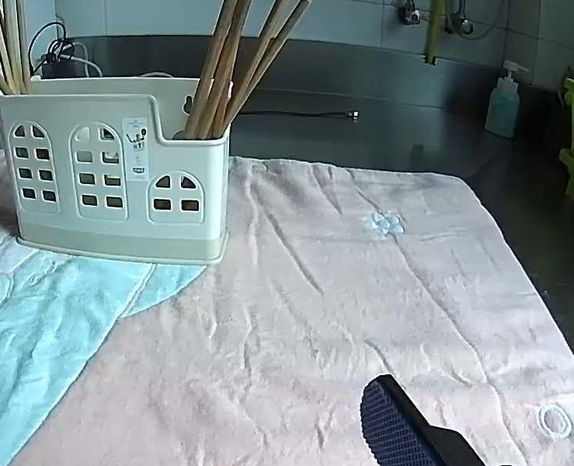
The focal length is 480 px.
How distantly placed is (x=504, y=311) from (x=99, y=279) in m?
0.339

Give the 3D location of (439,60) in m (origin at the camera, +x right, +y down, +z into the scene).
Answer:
(0.382, -0.405, 1.060)

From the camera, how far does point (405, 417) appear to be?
0.095 meters

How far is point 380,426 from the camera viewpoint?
0.346 ft

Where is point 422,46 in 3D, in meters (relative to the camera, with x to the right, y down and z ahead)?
(0.343, -0.439, 1.060)

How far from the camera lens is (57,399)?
0.249 m

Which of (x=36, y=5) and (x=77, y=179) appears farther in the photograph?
(x=36, y=5)

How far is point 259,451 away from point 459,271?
0.865ft

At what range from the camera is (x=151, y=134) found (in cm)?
33.8

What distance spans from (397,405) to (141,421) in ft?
0.642

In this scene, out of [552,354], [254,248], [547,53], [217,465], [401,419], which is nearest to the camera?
[401,419]

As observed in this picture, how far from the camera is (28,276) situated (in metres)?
0.350

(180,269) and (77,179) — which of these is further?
(180,269)

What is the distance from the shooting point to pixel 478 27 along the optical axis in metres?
1.015

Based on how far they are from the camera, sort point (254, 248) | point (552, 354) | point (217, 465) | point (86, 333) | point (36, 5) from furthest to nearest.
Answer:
point (36, 5)
point (254, 248)
point (552, 354)
point (86, 333)
point (217, 465)

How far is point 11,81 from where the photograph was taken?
0.345 m

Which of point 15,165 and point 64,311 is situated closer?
point 64,311

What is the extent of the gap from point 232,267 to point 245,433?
16.8 cm

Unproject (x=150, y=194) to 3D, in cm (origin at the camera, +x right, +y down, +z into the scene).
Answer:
(-10.6, -3.1, 36.3)

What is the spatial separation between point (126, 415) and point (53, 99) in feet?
0.779

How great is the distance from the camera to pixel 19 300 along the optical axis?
1.052 ft

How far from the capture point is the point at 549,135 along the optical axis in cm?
88.5

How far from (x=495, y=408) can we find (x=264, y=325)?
174 millimetres
